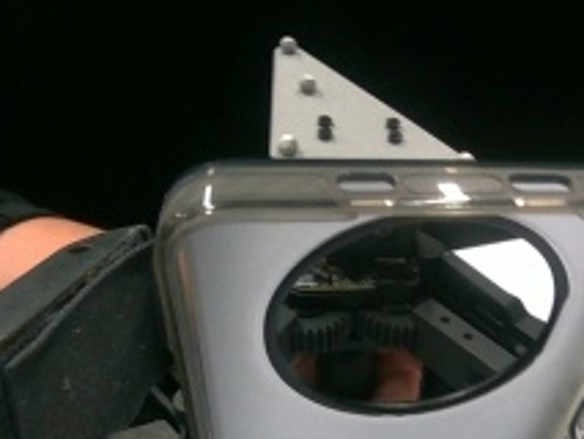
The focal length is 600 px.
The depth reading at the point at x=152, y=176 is 111 cm.
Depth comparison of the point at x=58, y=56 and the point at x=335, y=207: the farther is the point at x=58, y=56.
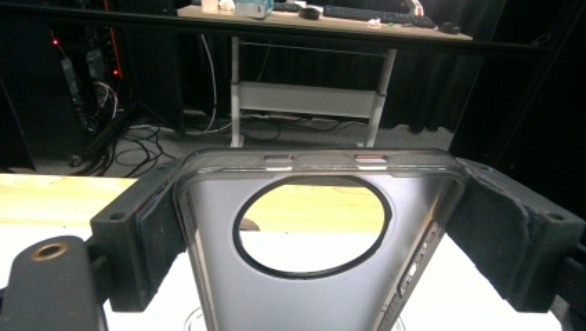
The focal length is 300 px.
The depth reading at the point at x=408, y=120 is 215 cm.
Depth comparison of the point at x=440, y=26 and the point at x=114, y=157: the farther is the point at x=114, y=157.
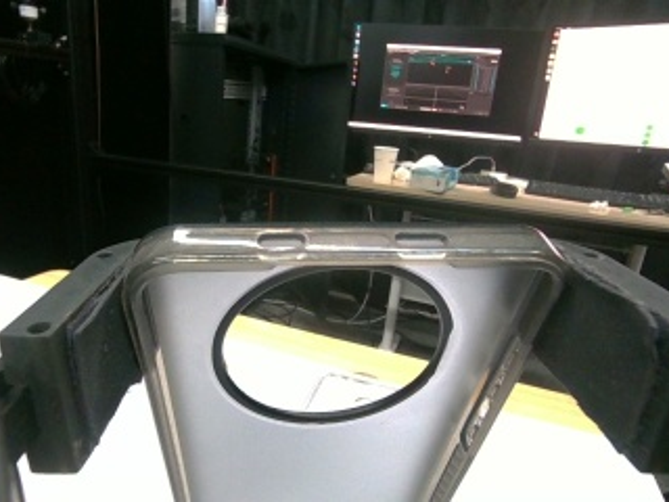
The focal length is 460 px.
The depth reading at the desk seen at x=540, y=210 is 116 cm.
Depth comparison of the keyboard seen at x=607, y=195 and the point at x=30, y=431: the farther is the keyboard seen at x=607, y=195.
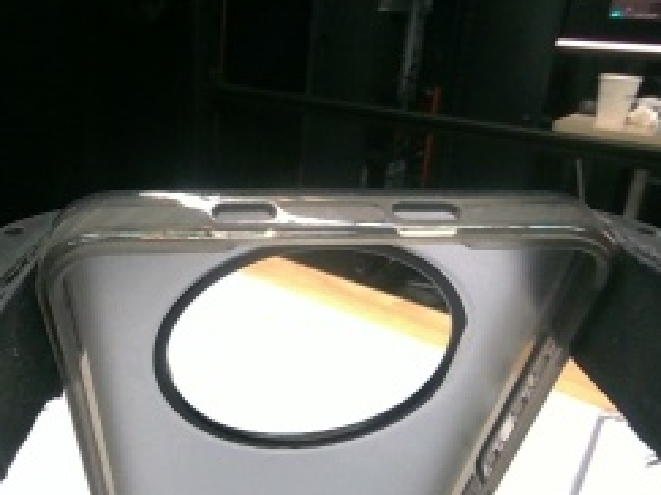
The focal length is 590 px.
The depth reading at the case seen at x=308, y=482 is 11 cm.
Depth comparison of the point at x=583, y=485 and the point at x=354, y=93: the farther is the point at x=354, y=93.
